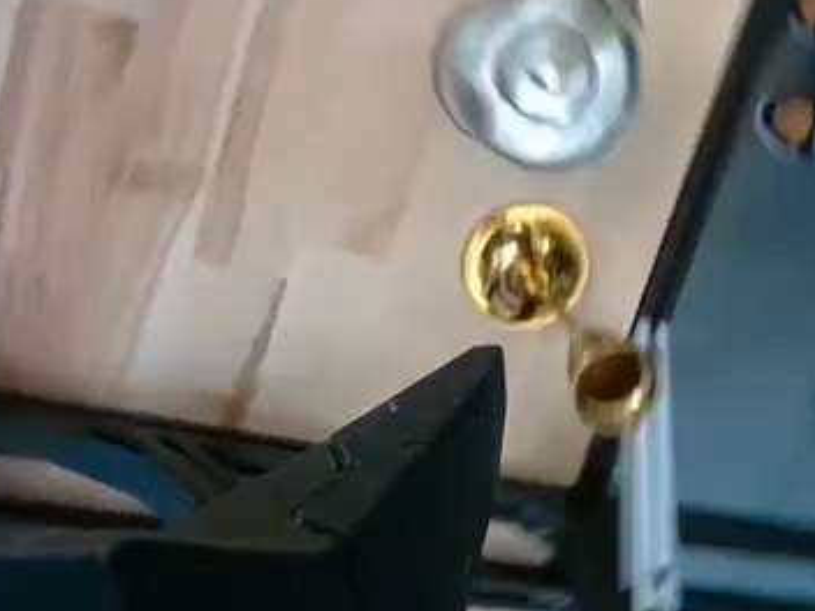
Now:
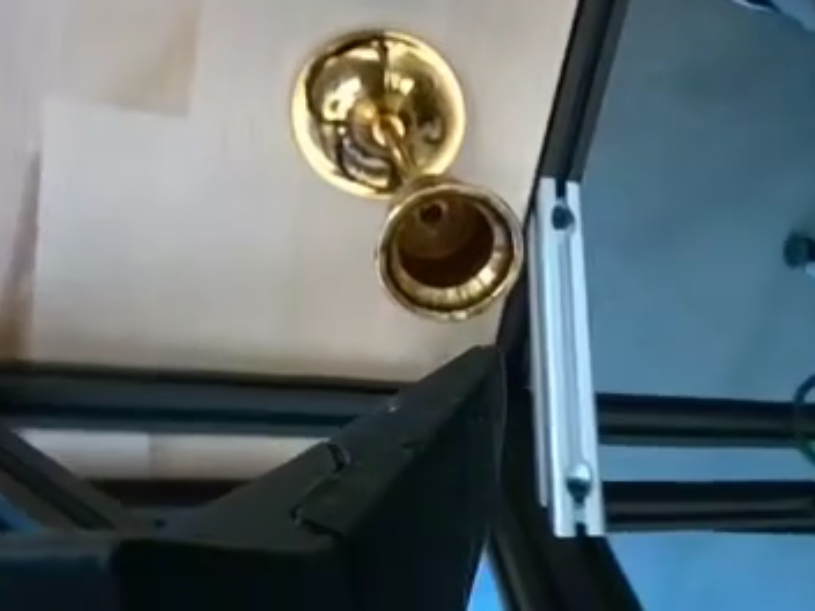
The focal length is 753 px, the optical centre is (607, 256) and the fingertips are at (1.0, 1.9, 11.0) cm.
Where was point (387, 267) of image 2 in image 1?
[579, 397]
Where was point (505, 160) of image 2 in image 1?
[614, 303]
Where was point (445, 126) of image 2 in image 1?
[574, 276]
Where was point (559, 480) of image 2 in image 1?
[641, 571]
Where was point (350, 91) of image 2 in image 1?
[512, 250]
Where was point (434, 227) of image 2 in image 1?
[602, 369]
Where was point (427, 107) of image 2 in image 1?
[563, 262]
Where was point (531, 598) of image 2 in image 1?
out of view
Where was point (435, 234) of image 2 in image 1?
[601, 372]
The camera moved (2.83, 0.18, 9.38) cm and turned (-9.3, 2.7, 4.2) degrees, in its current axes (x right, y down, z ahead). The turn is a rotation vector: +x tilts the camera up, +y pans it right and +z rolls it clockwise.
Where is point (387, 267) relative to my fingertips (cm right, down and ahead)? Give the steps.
Same point in image 1: (579, 397)
Lens distortion: small
Without the rotation = (579, 397) rotated by (9.3, -2.7, -4.2) degrees = (550, 276)
Disparity in x = 550 − 387 = 163 px
Pixels from centre = 550 − 607 = -57 px
Depth = (focal length × move right − pixels from centre × move ahead) ÷ disparity = (753 × 2.83 − (-57) × 9.38) ÷ 163 = (2130.99 − (-534.66)) ÷ 163 = 2665.65 ÷ 163 = 16.4 cm
Right of the camera = (x − centre x) × depth ÷ focal length = (387 − 607) × 16.4 ÷ 753 = -4.8 cm
Down from the camera = (y − centre y) × depth ÷ focal length = (267 − 256) × 16.4 ÷ 753 = 0.2 cm
From the fingertips = (right, down, depth) − fingertips = (-4.8, 0.2, 16.4) − (1.0, 1.9, 11.0) = (-5.8, -1.7, 5.4) cm
Between the fingers? no
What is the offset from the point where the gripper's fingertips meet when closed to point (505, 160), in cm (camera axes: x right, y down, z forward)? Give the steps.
Same point in image 1: (614, 303)
Lens distortion: small
Without the rotation = (614, 303) rotated by (9.3, -2.7, -4.2) degrees = (577, 181)
Disparity in x = 577 − 505 = 72 px
Pixels from centre = 577 − 607 = -30 px
Depth = (focal length × move right − pixels from centre × move ahead) ÷ disparity = (753 × 2.83 − (-30) × 9.38) ÷ 72 = (2130.99 − (-281.4)) ÷ 72 = 2412.39 ÷ 72 = 33.5 cm
Right of the camera = (x − centre x) × depth ÷ focal length = (505 − 607) × 33.5 ÷ 753 = -4.5 cm
Down from the camera = (y − centre y) × depth ÷ focal length = (160 − 256) × 33.5 ÷ 753 = -4.3 cm
From the fingertips = (right, down, depth) − fingertips = (-4.5, -4.3, 33.5) − (1.0, 1.9, 11.0) = (-5.5, -6.2, 22.5) cm
Between the fingers? no
